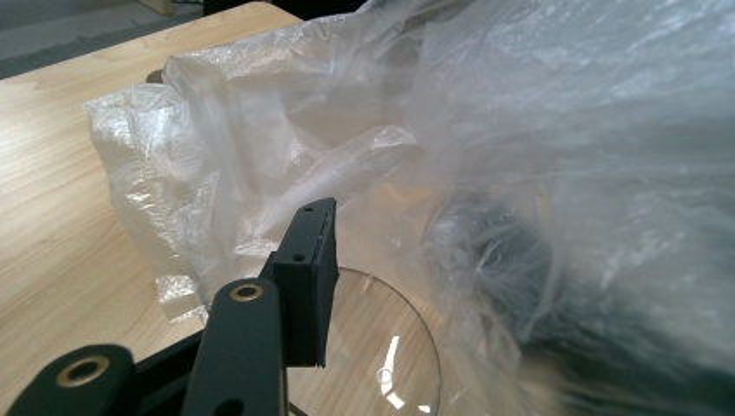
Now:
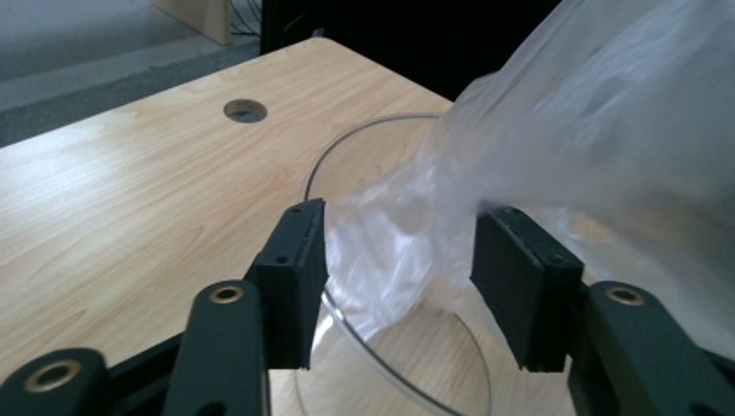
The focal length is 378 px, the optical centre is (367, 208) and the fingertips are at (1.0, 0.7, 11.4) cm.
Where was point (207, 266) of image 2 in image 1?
[123, 259]
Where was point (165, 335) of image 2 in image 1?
[71, 342]
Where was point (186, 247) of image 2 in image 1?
[98, 238]
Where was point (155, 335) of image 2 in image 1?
[56, 344]
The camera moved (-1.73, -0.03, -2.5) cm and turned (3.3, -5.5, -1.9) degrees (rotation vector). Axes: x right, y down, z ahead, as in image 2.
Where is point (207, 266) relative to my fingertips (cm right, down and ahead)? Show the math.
Match in image 1: (123, 259)
Lens distortion: small
Without the rotation = (123, 259) rotated by (-3.3, 5.5, 1.9) degrees = (168, 271)
Parallax in x = 168 − 207 = -39 px
Pixels from centre = 168 − 367 = -199 px
Depth = (focal length × move right − pixels from centre × move ahead) / parallax = (378 × (-1.73) − (-199) × (-2.5)) / (-39) = (-653.94 − 497.5) / (-39) = -1151.44 / (-39) = 29.5 cm
Right of the camera = (x − centre x) × depth / focal length = (207 − 367) × 29.5 / 378 = -12.5 cm
Down from the camera = (y − centre y) × depth / focal length = (266 − 208) × 29.5 / 378 = 4.5 cm
From the fingertips = (right, down, depth) − fingertips = (-12.5, 4.5, 29.5) − (1.0, 0.7, 11.4) = (-13.5, 3.8, 18.1) cm
Would closing now pinch that exact spot? no
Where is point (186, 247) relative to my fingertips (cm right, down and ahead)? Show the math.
Match in image 1: (98, 238)
Lens distortion: small
Without the rotation = (98, 238) rotated by (-3.3, 5.5, 1.9) degrees = (147, 250)
Parallax in x = 147 − 186 = -39 px
Pixels from centre = 147 − 367 = -220 px
Depth = (focal length × move right − pixels from centre × move ahead) / parallax = (378 × (-1.73) − (-220) × (-2.5)) / (-39) = (-653.94 − 550) / (-39) = -1203.94 / (-39) = 30.9 cm
Right of the camera ≈ -14.9 cm
Down from the camera ≈ 3.2 cm
From the fingertips = (right, down, depth) − fingertips = (-14.9, 3.2, 30.9) − (1.0, 0.7, 11.4) = (-15.9, 2.5, 19.5) cm
Would closing now pinch that exact spot? no
